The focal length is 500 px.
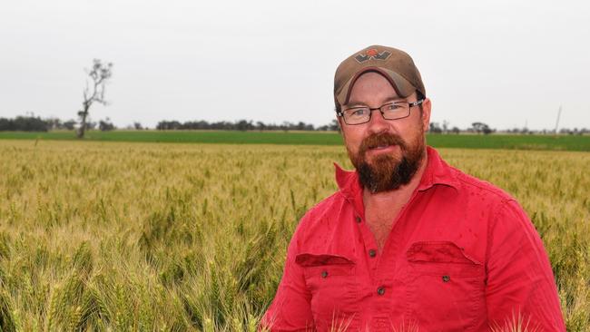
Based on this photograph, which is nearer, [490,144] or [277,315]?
[277,315]

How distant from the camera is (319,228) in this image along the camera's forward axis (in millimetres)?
1959

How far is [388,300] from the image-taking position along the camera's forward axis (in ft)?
5.35

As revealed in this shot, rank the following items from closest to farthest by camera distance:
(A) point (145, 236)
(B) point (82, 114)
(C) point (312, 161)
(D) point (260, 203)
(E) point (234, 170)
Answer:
(A) point (145, 236), (D) point (260, 203), (E) point (234, 170), (C) point (312, 161), (B) point (82, 114)

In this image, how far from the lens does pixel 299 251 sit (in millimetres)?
1949

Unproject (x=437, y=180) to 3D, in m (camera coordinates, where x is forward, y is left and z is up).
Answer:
(1.72, -0.49, -0.05)

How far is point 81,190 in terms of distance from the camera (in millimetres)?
4992

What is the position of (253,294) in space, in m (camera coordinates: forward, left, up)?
(2.22, 0.19, -0.58)

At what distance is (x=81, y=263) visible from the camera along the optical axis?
2363mm

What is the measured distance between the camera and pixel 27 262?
2.22 meters

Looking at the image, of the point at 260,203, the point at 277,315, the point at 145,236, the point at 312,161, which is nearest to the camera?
the point at 277,315

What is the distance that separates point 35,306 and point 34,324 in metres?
0.56

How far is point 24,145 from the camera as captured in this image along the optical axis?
25.7 meters

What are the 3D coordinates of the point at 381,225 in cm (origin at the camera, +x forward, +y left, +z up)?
(186, -33, -22)

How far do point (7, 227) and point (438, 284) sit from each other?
2.60m

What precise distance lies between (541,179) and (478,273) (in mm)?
5203

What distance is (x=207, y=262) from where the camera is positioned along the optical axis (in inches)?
84.7

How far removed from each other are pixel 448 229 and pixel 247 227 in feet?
5.25

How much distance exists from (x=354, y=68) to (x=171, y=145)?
2956 cm

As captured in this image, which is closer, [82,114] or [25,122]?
[82,114]

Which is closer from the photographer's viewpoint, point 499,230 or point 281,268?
point 499,230

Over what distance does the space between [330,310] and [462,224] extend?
0.55m

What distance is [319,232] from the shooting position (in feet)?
6.36
